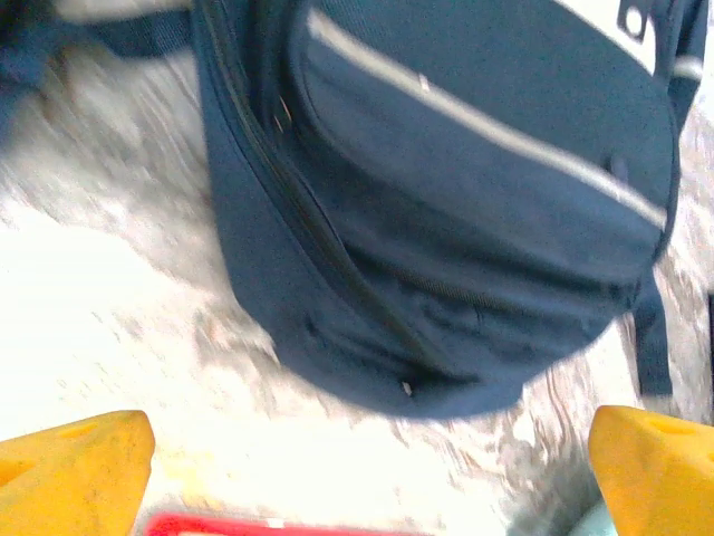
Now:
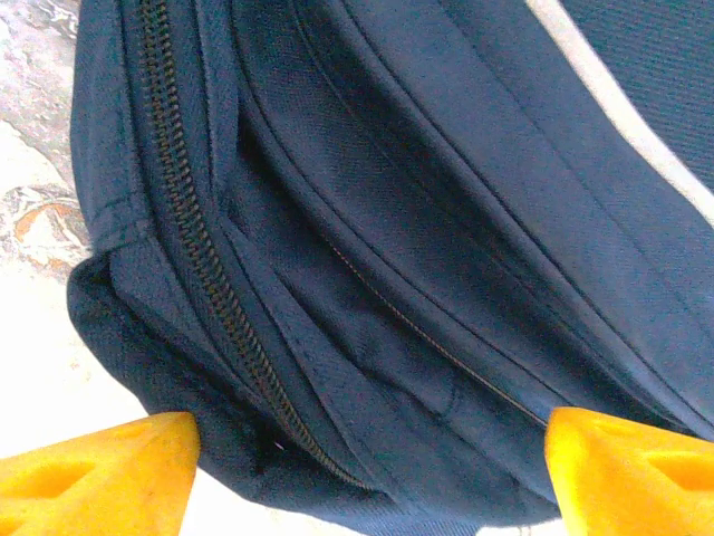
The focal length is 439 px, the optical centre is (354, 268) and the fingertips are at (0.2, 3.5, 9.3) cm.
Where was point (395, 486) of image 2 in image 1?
[476, 370]
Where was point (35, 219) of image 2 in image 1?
[214, 324]
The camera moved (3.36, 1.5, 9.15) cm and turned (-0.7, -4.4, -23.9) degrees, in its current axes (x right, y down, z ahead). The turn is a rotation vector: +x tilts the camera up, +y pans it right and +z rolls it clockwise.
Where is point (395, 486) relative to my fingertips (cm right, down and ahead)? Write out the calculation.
In image 1: (476, 370)
Lens distortion: small
With the camera's turn undone = (476, 370) rotated by (0.7, 4.4, 23.9) degrees = (460, 415)
Shift in y = 415 - 486 = -71 px
Pixels from centre = 415 - 268 = 147 px
Depth = (focal length × move down - pixels from centre × move ahead) / shift = (439 × 1.5 - 147 × 9.15) / (-71) = (658.5 - 1345.05) / (-71) = -686.55 / (-71) = 9.7 cm
Right of the camera = (x - centre x) × depth / focal length = (395 - 354) × 9.7 / 439 = 0.9 cm
Down from the camera = (y - centre y) × depth / focal length = (486 - 268) × 9.7 / 439 = 4.8 cm
From the fingertips = (right, down, depth) - fingertips = (0.9, 4.8, 9.7) - (0.2, 3.5, 9.3) = (0.7, 1.3, 0.4) cm
If I closed now, would that point be between the fingertips? maybe
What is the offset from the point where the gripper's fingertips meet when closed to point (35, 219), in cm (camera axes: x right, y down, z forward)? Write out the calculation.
In image 1: (214, 324)
Lens distortion: small
With the camera's turn undone = (214, 324) rotated by (0.7, 4.4, 23.9) degrees = (240, 264)
Shift in x = 240 - 35 = 205 px
Pixels from centre = 240 - 354 = -114 px
Depth = (focal length × move right - pixels from centre × move ahead) / shift = (439 × 3.36 - (-114) × 9.15) / 205 = (1475.04 - (-1043.1)) / 205 = 2518.14 / 205 = 12.3 cm
Right of the camera ≈ -9.1 cm
Down from the camera ≈ -1.4 cm
From the fingertips = (right, down, depth) - fingertips = (-9.1, -1.4, 12.3) - (0.2, 3.5, 9.3) = (-9.3, -4.9, 3.0) cm
If I closed now, would that point be between the fingertips? no
